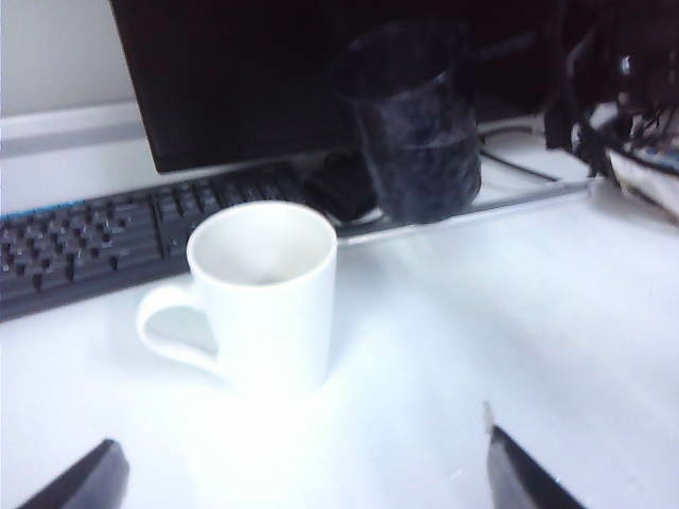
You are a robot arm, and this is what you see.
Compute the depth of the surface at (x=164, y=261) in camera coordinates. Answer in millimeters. 419 mm
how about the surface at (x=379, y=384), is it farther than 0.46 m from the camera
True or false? False
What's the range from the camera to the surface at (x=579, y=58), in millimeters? 231 mm
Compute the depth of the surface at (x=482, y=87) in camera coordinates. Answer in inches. 11.7 in
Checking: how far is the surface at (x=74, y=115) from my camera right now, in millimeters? 456 mm
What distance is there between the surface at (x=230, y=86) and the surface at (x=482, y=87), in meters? 0.200 m
